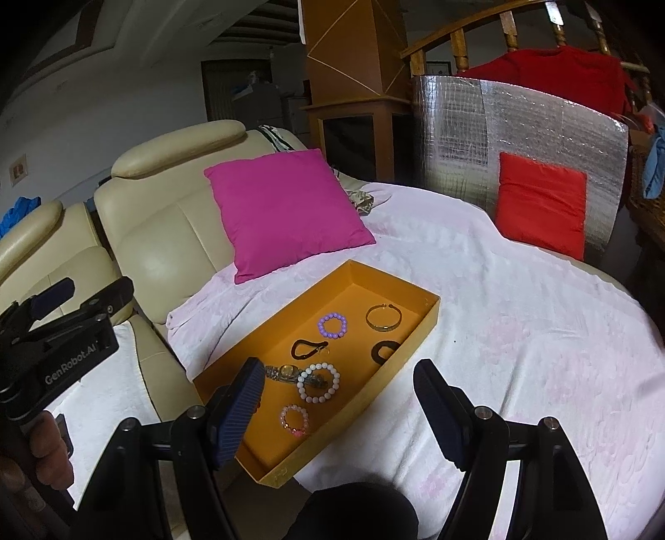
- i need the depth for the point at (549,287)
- around 46.5 centimetres
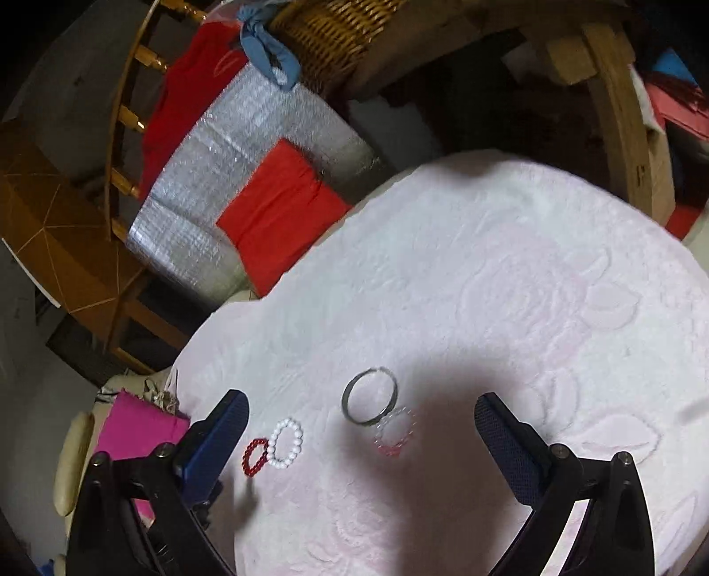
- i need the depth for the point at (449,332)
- around 23.6 centimetres
